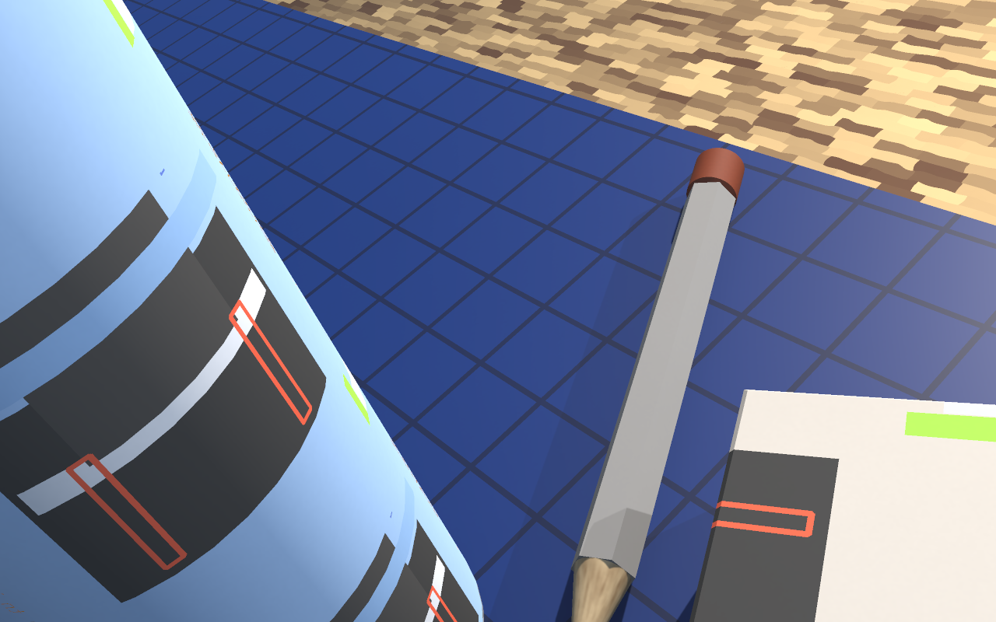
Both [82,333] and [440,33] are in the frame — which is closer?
[82,333]

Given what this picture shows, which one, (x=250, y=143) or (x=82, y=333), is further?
(x=250, y=143)

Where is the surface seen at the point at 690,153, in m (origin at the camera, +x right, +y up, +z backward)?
(0.046, 0.037, -0.235)

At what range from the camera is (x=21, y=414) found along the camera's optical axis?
87 mm

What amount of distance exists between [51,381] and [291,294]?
0.110 feet

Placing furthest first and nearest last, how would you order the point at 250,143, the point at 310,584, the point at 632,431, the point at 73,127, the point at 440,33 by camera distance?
1. the point at 440,33
2. the point at 250,143
3. the point at 632,431
4. the point at 310,584
5. the point at 73,127

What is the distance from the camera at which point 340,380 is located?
4.84 inches

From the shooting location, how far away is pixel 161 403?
0.310 ft

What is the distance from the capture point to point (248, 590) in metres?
0.110

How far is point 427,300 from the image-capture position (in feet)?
0.743

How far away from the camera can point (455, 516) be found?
180 millimetres

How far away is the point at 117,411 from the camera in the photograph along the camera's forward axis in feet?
0.301

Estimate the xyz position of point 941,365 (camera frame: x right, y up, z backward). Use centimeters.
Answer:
(7.6, -0.9, -17.0)

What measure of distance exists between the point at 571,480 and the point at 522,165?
0.102 metres

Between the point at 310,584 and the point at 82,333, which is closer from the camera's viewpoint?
the point at 82,333

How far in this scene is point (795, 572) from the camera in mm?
124

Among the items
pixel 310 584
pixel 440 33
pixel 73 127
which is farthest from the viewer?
pixel 440 33

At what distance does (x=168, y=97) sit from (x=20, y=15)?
0.066ft

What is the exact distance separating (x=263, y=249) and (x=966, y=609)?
0.090 metres

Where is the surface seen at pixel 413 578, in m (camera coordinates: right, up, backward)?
(-0.011, -0.036, -0.134)

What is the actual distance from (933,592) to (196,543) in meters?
0.084

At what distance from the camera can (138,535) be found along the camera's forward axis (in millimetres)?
99

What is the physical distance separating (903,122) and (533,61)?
2.090 feet
